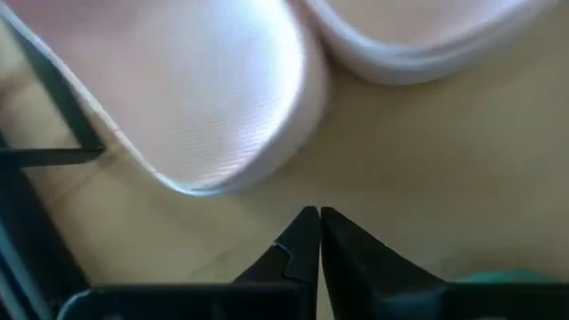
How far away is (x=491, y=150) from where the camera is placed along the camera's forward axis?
9.9 cm

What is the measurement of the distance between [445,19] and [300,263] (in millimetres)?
73

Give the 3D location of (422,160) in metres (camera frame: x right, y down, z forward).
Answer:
(0.047, 0.000, 0.103)

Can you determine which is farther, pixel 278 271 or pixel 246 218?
pixel 246 218

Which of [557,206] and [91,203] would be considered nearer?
[557,206]

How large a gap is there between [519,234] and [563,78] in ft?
0.168

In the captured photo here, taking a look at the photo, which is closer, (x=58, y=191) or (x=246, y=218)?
(x=246, y=218)

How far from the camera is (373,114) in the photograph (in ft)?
0.344

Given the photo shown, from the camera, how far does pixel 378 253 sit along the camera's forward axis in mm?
69

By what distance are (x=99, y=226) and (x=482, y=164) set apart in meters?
0.152

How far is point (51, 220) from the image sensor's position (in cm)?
14.0

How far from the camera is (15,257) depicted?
12.6 cm

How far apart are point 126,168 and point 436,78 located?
0.122 meters

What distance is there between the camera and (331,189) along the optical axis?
0.109 m

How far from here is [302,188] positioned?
0.362ft

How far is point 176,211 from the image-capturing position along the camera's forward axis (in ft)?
0.406

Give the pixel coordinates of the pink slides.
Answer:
(202, 96)

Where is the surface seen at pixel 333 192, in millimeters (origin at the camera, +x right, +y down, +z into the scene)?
(17, 12, 109)
